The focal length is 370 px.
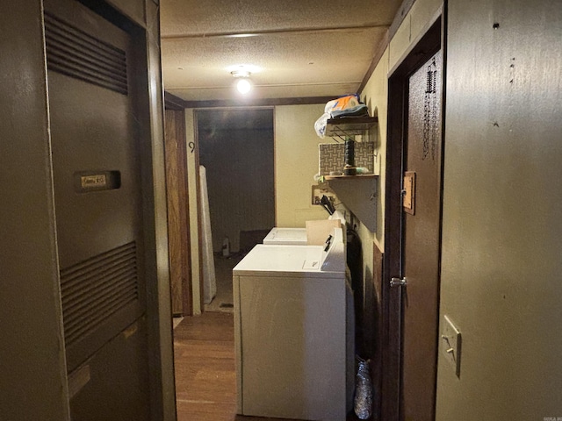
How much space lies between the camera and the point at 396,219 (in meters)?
1.85

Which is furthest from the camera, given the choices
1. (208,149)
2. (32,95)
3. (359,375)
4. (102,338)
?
(208,149)

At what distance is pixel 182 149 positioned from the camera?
373cm

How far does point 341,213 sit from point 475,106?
2.74m

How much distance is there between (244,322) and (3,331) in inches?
67.4

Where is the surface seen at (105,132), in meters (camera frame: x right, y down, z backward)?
(-0.50, -0.22, -1.07)

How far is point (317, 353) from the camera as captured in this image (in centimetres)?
219

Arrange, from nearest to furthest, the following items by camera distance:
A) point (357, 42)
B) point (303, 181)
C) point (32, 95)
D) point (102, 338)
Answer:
point (32, 95), point (102, 338), point (357, 42), point (303, 181)

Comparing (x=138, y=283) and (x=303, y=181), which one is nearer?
(x=138, y=283)

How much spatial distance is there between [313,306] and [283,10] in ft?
5.03

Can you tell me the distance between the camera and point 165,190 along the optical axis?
1.33 m

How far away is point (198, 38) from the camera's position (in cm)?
186

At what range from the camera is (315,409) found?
2246 millimetres

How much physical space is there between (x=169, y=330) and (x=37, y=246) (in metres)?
0.76

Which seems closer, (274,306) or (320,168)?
(274,306)

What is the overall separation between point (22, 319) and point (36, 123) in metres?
0.35

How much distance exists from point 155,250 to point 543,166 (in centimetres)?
110

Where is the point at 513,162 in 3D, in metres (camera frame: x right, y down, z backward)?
(0.41, -0.08, -0.66)

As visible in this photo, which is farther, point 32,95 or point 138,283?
point 138,283

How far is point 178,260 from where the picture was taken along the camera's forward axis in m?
3.81

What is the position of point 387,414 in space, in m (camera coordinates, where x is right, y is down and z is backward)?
(0.58, 1.11, -2.02)

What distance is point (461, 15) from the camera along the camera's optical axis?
878mm

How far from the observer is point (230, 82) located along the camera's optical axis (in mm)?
2934
